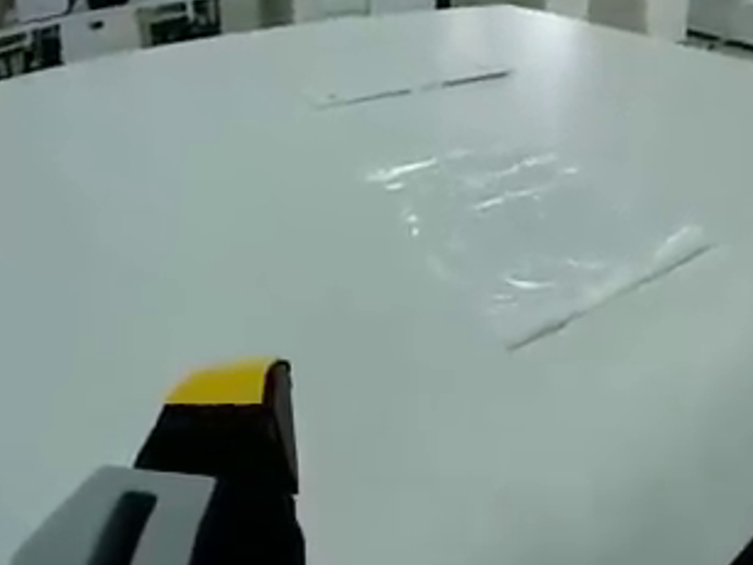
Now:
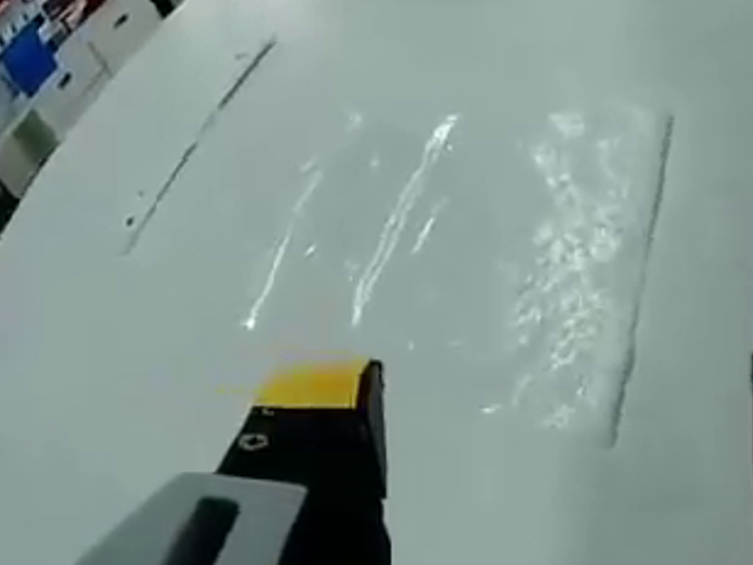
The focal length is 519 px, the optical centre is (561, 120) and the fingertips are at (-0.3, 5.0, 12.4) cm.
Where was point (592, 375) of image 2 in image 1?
[534, 308]
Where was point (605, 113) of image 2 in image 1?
[674, 220]
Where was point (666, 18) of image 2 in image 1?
out of view
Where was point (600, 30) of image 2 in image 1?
[716, 183]
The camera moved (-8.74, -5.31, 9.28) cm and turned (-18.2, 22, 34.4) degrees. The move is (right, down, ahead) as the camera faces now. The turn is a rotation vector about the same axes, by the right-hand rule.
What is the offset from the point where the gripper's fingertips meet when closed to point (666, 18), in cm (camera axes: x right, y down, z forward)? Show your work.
Same point in image 1: out of view, so can't triangulate
Depth ≈ 34.2 cm
Right of the camera ≈ 7.1 cm
Down from the camera ≈ -6.9 cm
From the fingertips = (right, down, depth) − fingertips = (7.1, -6.9, 34.2) − (-0.3, 5.0, 12.4) = (7.4, -11.9, 21.8) cm
Between the fingers? no
